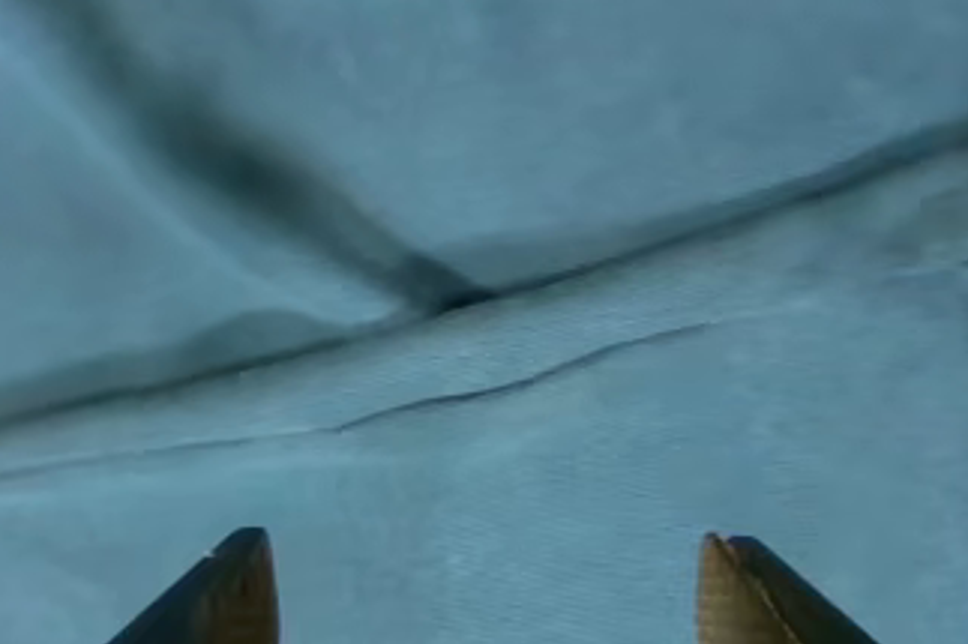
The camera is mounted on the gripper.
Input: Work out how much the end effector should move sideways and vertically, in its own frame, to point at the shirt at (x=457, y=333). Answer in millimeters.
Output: left by 11 millimeters, then down by 31 millimeters
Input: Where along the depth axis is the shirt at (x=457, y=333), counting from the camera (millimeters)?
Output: roughly 197 millimeters
